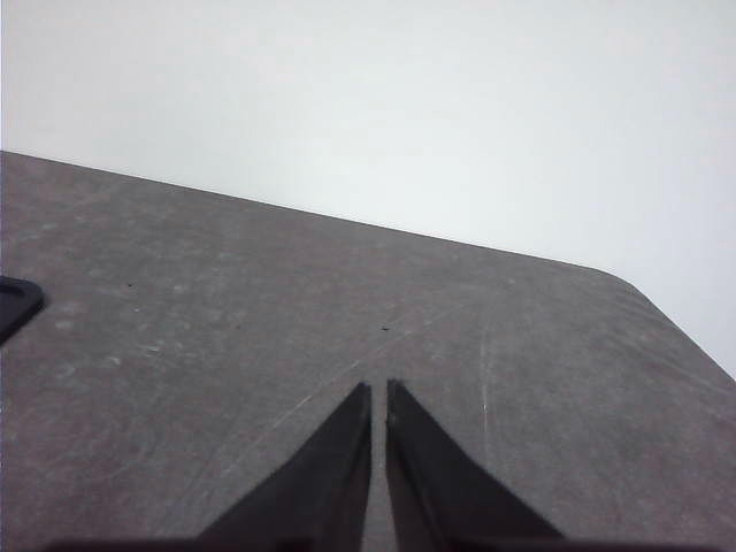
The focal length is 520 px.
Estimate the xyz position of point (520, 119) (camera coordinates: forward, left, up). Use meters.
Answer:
(0.675, -0.184, 0.201)

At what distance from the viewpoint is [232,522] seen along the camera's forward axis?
0.071 metres

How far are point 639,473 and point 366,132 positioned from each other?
0.490m

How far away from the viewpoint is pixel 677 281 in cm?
77.6

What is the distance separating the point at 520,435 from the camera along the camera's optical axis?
1.254ft

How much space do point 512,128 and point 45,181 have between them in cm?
57.6

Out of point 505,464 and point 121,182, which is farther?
point 121,182

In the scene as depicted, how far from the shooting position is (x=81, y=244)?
1.623 feet

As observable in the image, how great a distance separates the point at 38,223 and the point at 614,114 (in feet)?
2.219

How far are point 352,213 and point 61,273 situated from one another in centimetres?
37.4

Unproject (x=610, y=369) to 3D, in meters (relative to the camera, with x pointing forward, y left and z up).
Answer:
(0.507, -0.225, -0.092)

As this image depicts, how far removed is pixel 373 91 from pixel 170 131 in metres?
0.265

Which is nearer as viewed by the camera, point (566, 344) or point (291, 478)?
point (291, 478)

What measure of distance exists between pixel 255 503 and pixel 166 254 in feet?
1.582

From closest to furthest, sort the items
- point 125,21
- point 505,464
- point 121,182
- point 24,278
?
point 505,464
point 24,278
point 125,21
point 121,182

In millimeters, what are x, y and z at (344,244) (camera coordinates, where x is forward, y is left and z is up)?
(650, 42, 38)

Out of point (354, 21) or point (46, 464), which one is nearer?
point (46, 464)

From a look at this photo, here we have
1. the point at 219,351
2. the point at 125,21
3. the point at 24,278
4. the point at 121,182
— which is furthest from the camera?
the point at 121,182

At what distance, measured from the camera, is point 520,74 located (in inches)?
25.73

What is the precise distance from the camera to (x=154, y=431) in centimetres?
30.8

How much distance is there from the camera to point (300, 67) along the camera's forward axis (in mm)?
644

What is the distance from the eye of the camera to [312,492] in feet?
0.254

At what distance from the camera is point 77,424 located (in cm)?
30.0
